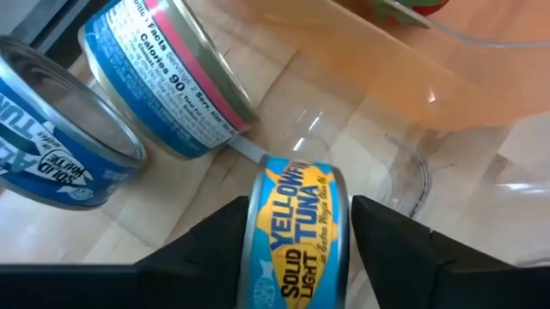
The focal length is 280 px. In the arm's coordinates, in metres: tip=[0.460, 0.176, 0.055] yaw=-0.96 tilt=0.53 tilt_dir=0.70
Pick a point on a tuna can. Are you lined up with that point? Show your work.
Tuna can: at (295, 262)
Spot straight below the gripper: (303, 205)
Gap right in the picture ≈ -0.003 m
Gap up in the picture ≈ -0.017 m
Picture right, in the arm's axes = (cos(yaw), sin(yaw)) = (cos(-0.96), sin(-0.96)) = (0.574, -0.819)
Picture up, in the arm's axes = (-sin(yaw), cos(yaw)) = (0.819, 0.574)
Move = gap right × picture right + gap up × picture up = -0.003 × (0.574, -0.819) + (-0.017) × (0.819, 0.574) = (-0.016, -0.007) m
Goal = tip + move = (0.460, 0.176) + (-0.016, -0.007) = (0.444, 0.169) m
Length of the move = √((-0.016)² + (-0.007)²) = 0.017 m
Lined up (within 0.02 m)? 0.017 < 0.02, so yes
